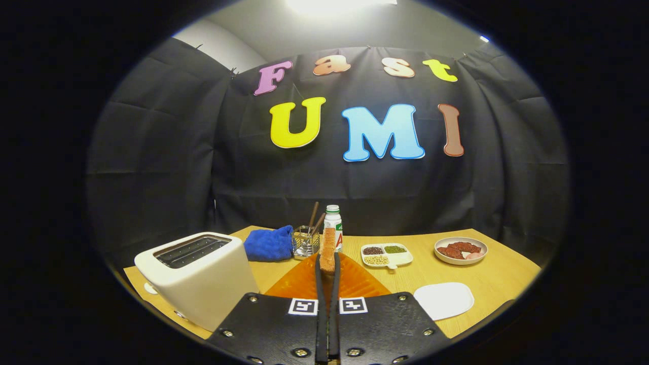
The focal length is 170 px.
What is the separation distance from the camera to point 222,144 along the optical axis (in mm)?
841

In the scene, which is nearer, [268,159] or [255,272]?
[255,272]

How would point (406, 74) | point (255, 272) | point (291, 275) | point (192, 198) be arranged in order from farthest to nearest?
point (192, 198), point (406, 74), point (255, 272), point (291, 275)

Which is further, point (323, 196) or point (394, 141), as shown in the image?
point (323, 196)

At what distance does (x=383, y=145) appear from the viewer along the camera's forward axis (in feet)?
2.15

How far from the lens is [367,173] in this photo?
2.247ft

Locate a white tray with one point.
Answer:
(444, 300)

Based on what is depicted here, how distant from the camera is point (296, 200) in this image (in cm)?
77.1

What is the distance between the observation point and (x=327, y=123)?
71.8 cm

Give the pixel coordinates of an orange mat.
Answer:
[299,285]

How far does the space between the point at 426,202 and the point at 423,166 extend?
182 millimetres

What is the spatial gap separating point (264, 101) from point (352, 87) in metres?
0.51

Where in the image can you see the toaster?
[197, 276]

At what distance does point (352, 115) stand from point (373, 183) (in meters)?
0.37

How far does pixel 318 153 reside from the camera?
28.91 inches

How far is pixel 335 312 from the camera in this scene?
0.06 m

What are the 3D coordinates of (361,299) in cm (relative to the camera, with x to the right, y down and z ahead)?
(1.6, 6.6, 6.7)

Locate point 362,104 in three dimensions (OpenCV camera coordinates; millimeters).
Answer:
(155, -455, 670)

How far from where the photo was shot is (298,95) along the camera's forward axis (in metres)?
0.75

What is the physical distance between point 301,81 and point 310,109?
0.25 m
